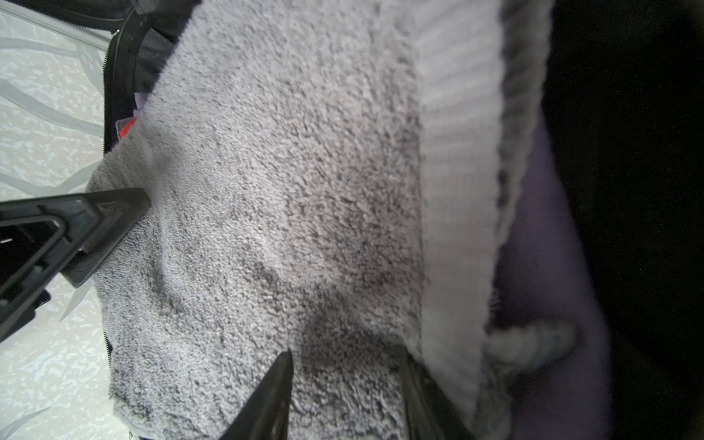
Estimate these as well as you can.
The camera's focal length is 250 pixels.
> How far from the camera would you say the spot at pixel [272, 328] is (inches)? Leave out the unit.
4.3
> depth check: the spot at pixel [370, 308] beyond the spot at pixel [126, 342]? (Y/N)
N
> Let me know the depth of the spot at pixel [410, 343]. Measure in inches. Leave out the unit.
3.3
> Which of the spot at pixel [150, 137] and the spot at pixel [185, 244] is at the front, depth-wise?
spot at pixel [185, 244]
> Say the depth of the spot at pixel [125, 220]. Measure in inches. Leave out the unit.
7.2
